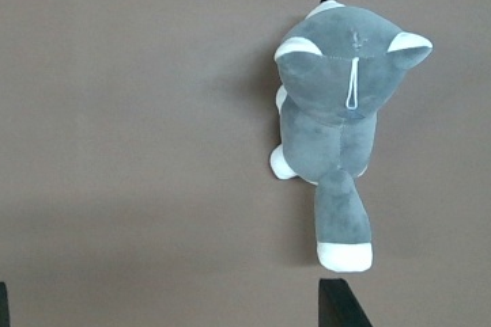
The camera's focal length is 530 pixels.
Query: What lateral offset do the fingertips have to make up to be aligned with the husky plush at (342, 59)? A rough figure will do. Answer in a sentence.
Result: I need to move sideways to line up with the husky plush at (342, 59), and the move is 5 inches right.
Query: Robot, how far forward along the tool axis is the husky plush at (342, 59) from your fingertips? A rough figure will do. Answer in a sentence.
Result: The approach depth from the fingertips to the husky plush at (342, 59) is about 12 inches.
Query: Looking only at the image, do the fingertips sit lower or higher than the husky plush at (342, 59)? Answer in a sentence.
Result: In the image, the fingertips appear lower than the husky plush at (342, 59).
